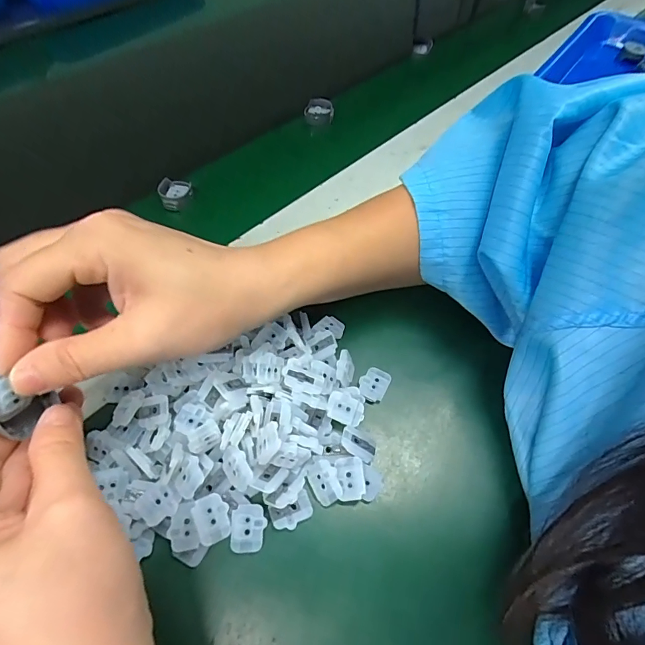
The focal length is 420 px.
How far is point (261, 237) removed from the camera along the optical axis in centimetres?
32.3

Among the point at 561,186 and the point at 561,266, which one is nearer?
the point at 561,266

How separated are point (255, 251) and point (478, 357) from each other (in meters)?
0.171

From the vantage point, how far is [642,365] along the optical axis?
0.186 meters

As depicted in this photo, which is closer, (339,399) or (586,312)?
(586,312)

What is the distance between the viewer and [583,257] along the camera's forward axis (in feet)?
0.656

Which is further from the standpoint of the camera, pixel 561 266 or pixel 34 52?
pixel 34 52

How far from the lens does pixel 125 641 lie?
0.135 meters

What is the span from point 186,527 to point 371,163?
1.029 feet

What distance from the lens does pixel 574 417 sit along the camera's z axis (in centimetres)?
20.0

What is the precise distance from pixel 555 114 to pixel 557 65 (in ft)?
1.011

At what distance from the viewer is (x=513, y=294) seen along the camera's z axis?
225mm

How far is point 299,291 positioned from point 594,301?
14.2cm

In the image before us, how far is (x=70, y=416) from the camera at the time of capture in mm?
185

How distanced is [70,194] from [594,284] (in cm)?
99.4

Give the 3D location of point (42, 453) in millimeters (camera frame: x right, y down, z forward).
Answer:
(-111, 52, 165)

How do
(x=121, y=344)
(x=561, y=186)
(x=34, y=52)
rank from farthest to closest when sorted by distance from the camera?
(x=34, y=52) > (x=561, y=186) > (x=121, y=344)

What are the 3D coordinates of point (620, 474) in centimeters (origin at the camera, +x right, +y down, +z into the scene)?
(11.2, 5.7, 15.7)

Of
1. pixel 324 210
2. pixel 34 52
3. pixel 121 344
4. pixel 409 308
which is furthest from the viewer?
pixel 34 52

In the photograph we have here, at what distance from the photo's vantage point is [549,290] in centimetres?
20.8

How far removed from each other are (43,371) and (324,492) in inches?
5.64

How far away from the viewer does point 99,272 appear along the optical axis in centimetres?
16.8

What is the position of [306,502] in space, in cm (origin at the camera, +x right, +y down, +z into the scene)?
(-0.8, 9.5, 22.0)
